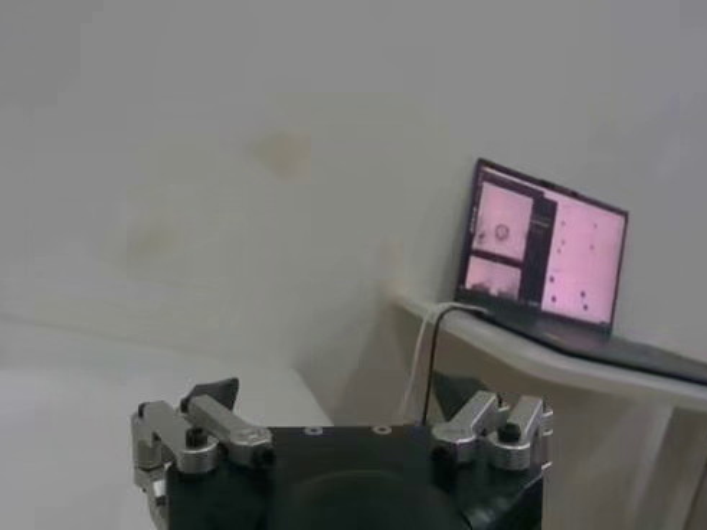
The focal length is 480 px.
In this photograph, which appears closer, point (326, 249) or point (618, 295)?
point (326, 249)

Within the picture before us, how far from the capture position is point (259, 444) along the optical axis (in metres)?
0.142

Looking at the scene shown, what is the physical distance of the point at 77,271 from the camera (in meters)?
0.631

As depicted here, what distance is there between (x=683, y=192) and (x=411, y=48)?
664mm

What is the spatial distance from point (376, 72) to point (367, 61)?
2.2cm

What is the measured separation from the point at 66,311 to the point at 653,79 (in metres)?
1.116

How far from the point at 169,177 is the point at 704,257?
3.592ft

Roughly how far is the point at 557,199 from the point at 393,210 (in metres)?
0.325

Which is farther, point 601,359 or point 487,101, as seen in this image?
point 487,101

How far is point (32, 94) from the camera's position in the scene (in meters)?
0.595

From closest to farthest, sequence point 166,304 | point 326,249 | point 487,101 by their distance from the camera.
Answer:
1. point 166,304
2. point 326,249
3. point 487,101

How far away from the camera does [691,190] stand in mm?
1035

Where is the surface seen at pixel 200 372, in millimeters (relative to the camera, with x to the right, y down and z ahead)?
(-208, 145, 625)

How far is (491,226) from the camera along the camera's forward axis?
33.17 inches

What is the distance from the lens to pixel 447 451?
0.499 ft

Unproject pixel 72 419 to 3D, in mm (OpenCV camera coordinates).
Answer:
(-251, 138, 399)

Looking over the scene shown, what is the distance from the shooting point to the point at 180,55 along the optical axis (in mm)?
652

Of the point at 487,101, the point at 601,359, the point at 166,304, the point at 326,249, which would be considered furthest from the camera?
the point at 487,101

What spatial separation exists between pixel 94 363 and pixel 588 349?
605 mm

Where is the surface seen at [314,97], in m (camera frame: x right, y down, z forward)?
(-0.061, -0.257, 0.730)

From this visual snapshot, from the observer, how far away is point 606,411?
38.31 inches

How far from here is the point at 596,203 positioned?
0.938 meters

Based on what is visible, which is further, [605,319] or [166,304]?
[605,319]
